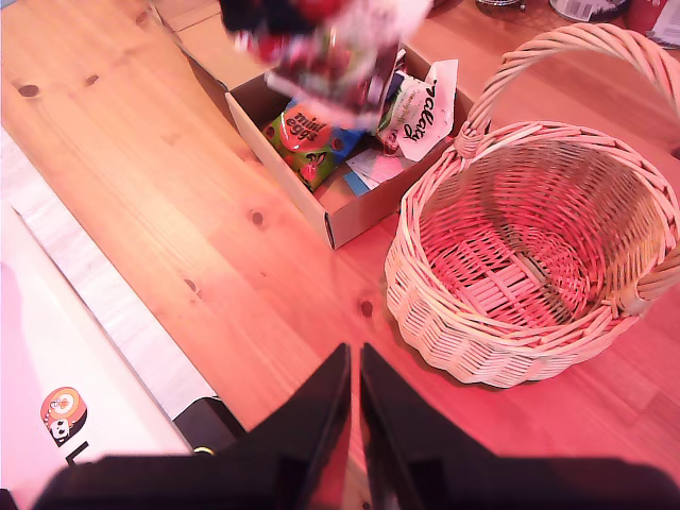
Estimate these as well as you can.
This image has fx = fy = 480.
From where this photo was taken, how far away is the white sheet seen at [63, 352] (millimetres)? Reply in plain English. Answer: Its depth is about 446mm.
Can you tell if the spot at [285, 434] is more than 61mm away from the camera? Answer: Yes
Estimate the distance between the camera and the green packet seen at [308, 132]. (Unit: millimetres) Reply in plain English. Answer: Estimated at 515mm.
What's the camera depth reading for the spot at [534, 385] (millimetres)? Reply in plain English. Answer: The depth is 411mm.
